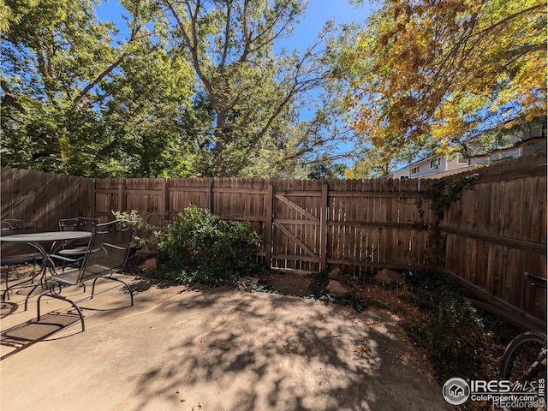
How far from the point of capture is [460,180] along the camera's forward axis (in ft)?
11.8

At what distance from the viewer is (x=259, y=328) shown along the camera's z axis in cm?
276

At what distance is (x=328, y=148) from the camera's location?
409 inches

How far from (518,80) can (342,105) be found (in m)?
2.91

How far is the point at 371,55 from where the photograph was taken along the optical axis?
395 cm

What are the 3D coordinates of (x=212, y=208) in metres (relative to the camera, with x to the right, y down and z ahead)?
(-1.41, 0.07, 5.42)

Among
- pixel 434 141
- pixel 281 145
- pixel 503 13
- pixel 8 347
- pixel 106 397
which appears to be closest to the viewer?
pixel 106 397

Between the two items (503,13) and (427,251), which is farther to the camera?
(427,251)

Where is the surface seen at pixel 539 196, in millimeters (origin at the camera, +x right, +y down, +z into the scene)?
(2545, -86, 2262)

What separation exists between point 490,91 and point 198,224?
232 inches

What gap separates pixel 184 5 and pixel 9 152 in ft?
25.7

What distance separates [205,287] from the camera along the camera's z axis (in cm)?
403

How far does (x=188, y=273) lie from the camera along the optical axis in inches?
173

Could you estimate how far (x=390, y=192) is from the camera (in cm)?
450

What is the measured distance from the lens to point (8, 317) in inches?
110

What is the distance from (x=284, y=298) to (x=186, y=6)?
10657mm

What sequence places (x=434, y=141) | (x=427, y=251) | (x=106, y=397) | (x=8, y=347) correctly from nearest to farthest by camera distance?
1. (x=106, y=397)
2. (x=8, y=347)
3. (x=427, y=251)
4. (x=434, y=141)

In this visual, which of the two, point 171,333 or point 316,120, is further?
point 316,120

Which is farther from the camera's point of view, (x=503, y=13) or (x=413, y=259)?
(x=413, y=259)

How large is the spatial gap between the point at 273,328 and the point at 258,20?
11.0 meters

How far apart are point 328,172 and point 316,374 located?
22252 millimetres

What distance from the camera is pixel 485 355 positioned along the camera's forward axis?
2170mm

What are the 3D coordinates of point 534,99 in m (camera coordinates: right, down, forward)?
(4.22, -1.71, 3.81)
